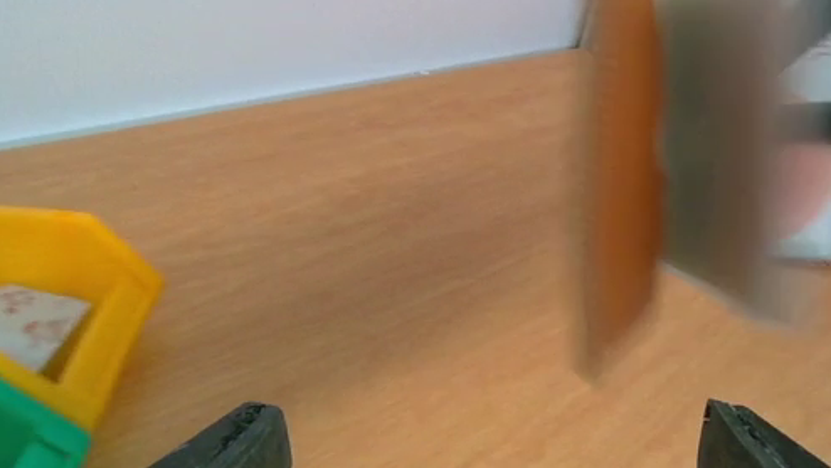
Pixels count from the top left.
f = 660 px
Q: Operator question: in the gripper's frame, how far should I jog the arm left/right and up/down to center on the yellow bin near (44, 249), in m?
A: Move 0.285 meters left and 0.131 meters down.
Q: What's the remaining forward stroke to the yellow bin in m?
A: 0.282 meters more.
